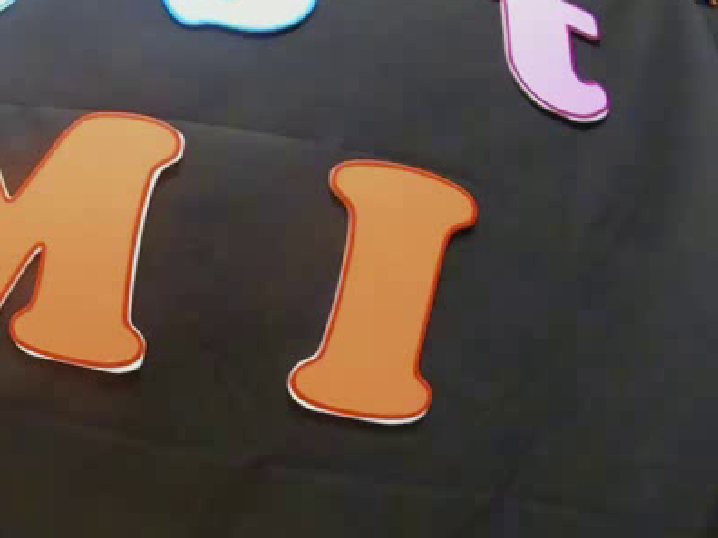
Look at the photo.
Q1. Depth estimate for point (604, 314), please.
A1. 68.0 cm.

Q2. What's the range from the camera to point (456, 107)?
A2. 66.6 cm.

Q3. Give the depth of point (485, 82) relative to the camera.
A3. 67.8 cm.

